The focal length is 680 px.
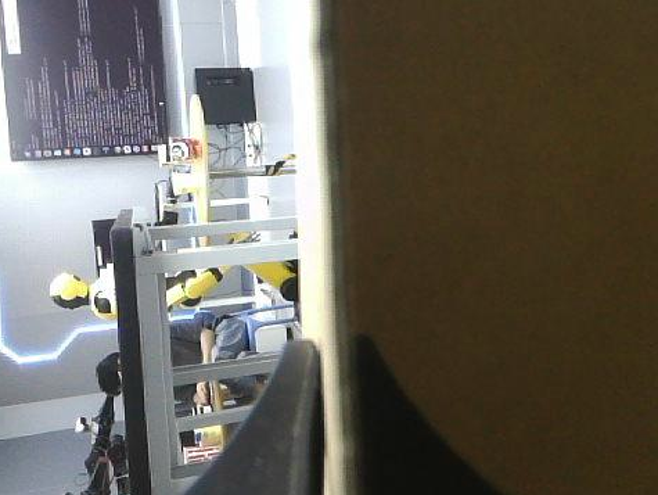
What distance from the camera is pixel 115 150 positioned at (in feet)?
21.113

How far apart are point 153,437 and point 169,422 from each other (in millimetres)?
70

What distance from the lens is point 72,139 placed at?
20.814ft

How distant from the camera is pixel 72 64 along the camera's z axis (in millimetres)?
6255

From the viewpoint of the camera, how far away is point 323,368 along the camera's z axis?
0.106 m

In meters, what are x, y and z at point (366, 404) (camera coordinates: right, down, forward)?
(0.005, 0.021, 0.093)

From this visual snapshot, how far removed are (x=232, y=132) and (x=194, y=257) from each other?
4446mm

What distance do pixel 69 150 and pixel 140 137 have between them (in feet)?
2.119

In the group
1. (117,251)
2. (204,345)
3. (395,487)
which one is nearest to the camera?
(395,487)

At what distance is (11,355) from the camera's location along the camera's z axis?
6.431 metres

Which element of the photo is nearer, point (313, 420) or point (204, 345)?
point (313, 420)

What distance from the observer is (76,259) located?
6.464 meters

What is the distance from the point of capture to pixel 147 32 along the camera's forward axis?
6.365 m

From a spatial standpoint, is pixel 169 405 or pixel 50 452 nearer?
pixel 169 405

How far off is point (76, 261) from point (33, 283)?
1.390 feet

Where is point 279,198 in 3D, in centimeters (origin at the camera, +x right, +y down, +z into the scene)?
(-42.2, -41.2, 577.1)

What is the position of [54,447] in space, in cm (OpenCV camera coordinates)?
(-244.1, 177.1, 624.0)

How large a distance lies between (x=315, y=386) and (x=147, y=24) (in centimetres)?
682.0

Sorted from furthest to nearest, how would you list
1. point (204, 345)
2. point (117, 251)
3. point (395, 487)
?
point (204, 345) → point (117, 251) → point (395, 487)

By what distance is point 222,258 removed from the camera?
82.08 inches

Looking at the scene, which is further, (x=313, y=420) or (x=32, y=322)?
(x=32, y=322)

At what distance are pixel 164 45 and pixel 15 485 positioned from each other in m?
4.041

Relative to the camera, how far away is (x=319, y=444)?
3.64 inches
